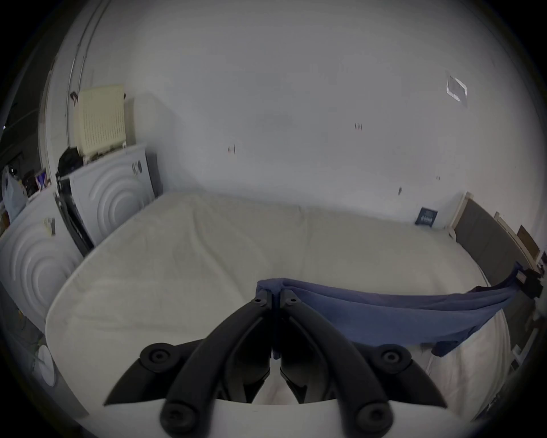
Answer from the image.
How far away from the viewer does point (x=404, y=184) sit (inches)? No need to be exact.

roughly 28in

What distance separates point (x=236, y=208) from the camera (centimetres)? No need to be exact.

roughly 77cm

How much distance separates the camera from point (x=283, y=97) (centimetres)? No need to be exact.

roughly 64cm

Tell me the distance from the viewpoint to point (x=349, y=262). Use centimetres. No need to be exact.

roughly 51cm

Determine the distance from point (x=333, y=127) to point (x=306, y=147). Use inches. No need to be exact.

roughly 7in

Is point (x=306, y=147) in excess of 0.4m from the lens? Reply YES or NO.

YES

